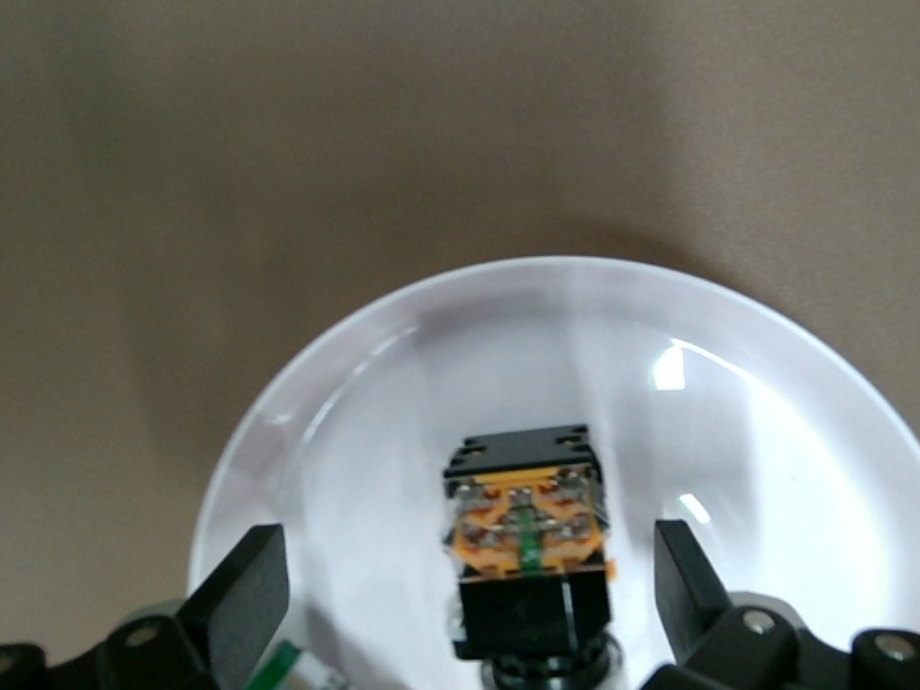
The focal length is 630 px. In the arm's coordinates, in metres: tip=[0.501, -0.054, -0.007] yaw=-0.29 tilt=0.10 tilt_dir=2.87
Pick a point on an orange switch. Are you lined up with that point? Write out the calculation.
Orange switch: pixel (527, 536)
Where the gripper would land: (470, 532)
Offset right in the picture ≈ 0.018 m
Offset up in the picture ≈ 0.014 m
Picture right, in the arm's axes = (cos(yaw), sin(yaw)) = (cos(-0.29), sin(-0.29)) = (0.958, -0.286)
Picture up, in the arm's axes = (-sin(yaw), cos(yaw)) = (0.286, 0.958)
Move = offset right * picture right + offset up * picture up = 0.018 * (0.958, -0.286) + 0.014 * (0.286, 0.958) = (0.021, 0.008) m
Target = tip + move = (0.501, -0.054) + (0.021, 0.008) = (0.522, -0.046) m
Distance to move = sqrt(0.021^2 + 0.008^2) = 0.022 m
Lined up (within 0.02 m)? 0.022 >= 0.02, so no
